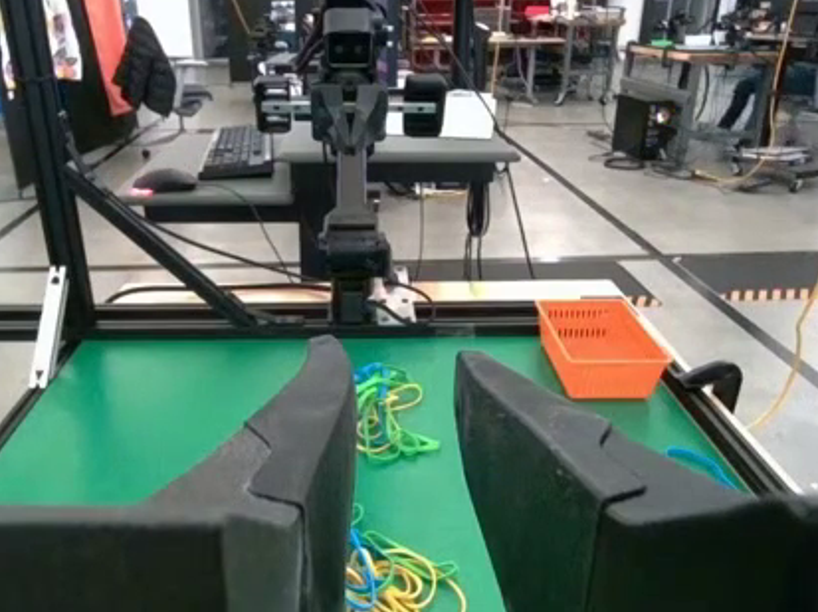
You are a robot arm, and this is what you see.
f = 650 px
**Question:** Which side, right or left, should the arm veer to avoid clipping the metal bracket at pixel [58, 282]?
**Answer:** right

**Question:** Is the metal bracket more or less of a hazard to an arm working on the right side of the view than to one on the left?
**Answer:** less

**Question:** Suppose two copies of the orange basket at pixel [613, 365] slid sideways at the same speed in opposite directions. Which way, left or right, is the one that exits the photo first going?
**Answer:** right

